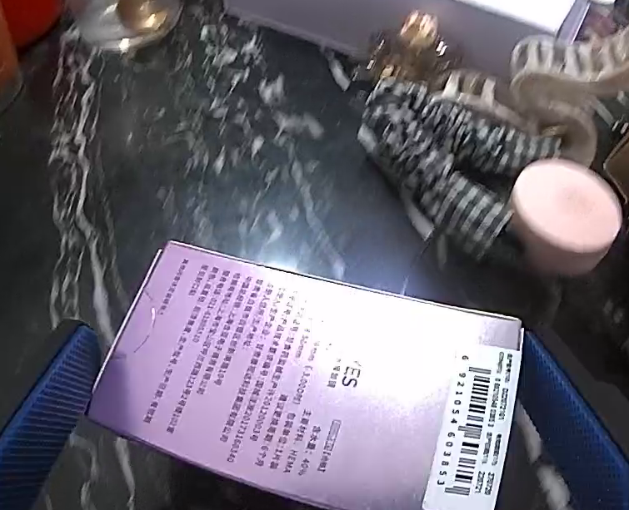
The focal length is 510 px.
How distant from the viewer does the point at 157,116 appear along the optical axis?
252 mm

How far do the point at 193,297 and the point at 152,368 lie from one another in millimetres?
20

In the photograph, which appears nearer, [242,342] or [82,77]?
[242,342]

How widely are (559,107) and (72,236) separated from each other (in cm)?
22.5

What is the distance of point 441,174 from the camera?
0.203 m

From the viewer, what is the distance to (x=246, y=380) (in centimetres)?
10.6

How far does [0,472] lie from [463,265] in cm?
17.5

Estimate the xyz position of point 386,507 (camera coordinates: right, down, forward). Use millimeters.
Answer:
(14, 50, 90)

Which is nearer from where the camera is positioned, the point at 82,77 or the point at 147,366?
the point at 147,366

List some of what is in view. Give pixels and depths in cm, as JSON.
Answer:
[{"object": "flat purple box", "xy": [304, 365], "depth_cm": 10.7}, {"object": "black marble table", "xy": [171, 149], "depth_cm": 23.6}, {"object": "checked scrunchie", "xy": [437, 149], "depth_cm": 21.1}, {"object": "pink round case", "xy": [562, 215], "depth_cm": 18.7}]

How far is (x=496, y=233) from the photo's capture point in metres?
0.190

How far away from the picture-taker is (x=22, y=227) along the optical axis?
0.666 feet

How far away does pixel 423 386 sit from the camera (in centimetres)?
10.3

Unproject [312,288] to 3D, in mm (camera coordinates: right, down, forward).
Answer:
(0, 8, 117)

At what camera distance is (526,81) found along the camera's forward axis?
20.3cm

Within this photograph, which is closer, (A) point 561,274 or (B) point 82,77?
(A) point 561,274

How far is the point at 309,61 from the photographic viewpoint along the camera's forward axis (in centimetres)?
28.7

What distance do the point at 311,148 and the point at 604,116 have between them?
7.16 inches
